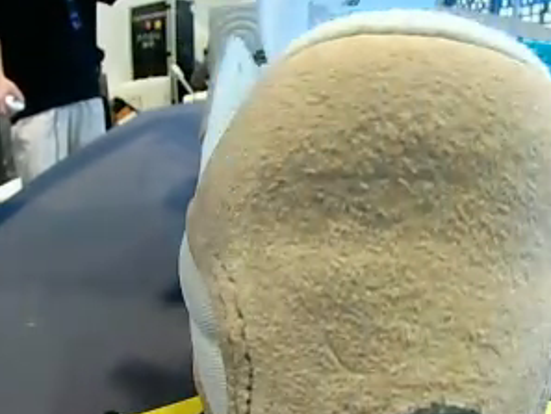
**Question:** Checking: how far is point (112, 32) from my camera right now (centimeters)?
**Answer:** 431.8 cm

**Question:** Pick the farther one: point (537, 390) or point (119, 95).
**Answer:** Point (119, 95)

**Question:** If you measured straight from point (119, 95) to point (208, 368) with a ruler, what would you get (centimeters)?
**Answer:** 476.1 cm

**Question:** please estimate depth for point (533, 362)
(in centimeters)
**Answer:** 5.2 cm

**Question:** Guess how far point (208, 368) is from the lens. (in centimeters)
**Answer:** 6.8 cm

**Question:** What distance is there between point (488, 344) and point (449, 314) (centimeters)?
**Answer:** 0.9 cm

